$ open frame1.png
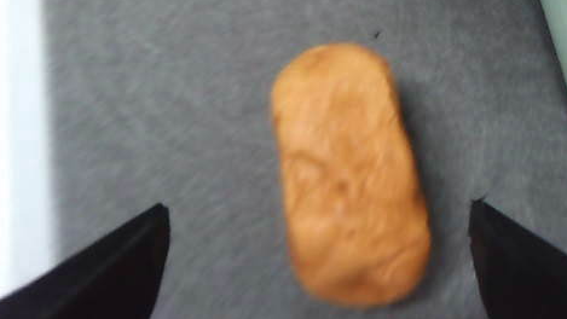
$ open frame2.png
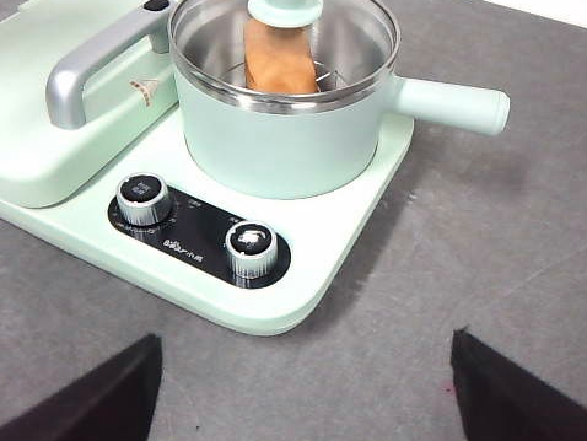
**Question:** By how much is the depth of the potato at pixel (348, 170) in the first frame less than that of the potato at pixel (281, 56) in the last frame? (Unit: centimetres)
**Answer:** 18.9 cm

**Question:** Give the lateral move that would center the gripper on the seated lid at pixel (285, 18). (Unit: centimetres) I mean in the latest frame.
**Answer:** left by 1.3 cm

